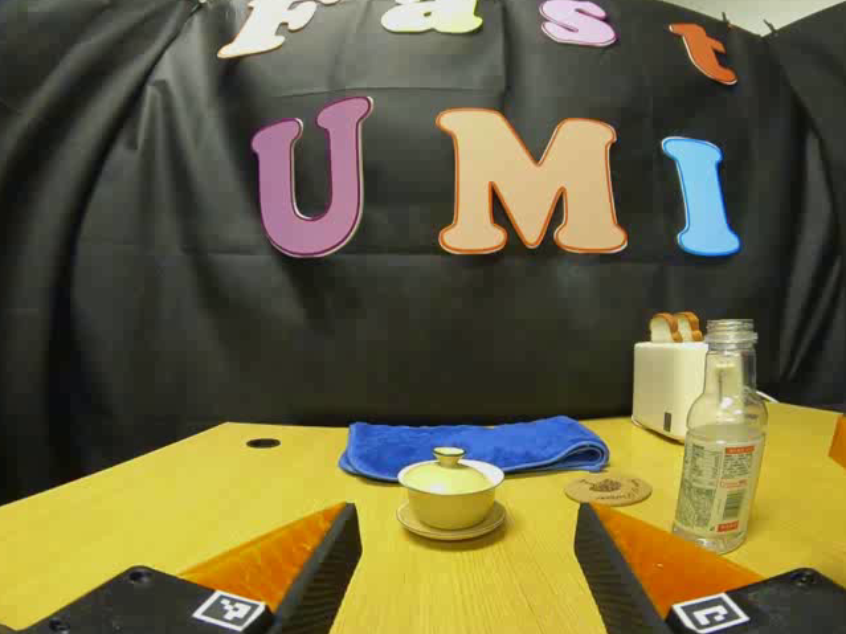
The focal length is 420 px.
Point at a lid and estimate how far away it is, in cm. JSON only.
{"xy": [446, 475], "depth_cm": 30.0}
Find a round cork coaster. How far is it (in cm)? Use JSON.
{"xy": [599, 489], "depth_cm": 37.7}
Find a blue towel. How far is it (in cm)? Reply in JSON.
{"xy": [528, 446], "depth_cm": 48.2}
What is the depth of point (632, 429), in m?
0.617
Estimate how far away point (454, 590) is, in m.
0.217
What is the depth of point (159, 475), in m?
0.357
